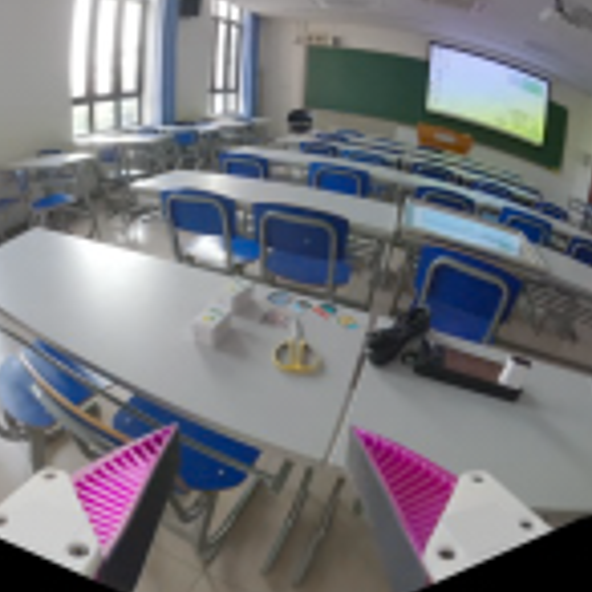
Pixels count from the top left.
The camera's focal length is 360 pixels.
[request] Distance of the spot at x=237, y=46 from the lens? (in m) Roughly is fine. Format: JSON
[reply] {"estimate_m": 5.53}
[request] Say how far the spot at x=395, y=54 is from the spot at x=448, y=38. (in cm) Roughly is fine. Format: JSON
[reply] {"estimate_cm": 117}
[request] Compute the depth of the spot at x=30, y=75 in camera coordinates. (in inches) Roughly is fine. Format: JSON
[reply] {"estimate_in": 86}
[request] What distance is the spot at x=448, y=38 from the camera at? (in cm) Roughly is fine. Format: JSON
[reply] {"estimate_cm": 483}
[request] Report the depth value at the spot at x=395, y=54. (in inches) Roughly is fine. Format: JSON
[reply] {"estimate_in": 213}
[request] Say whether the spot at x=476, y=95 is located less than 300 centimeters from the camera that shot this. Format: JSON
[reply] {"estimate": false}
